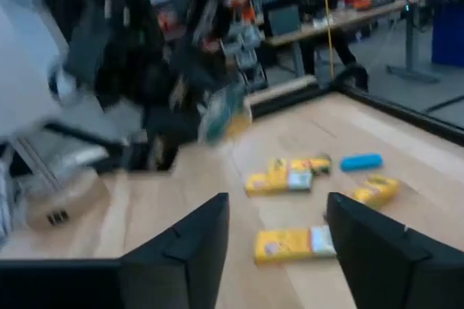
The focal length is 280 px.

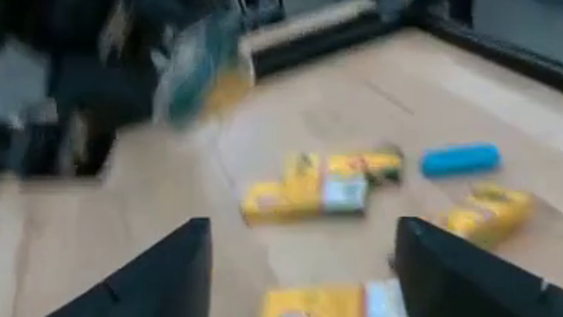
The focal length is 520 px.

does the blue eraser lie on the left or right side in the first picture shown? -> right
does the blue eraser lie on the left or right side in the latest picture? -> right
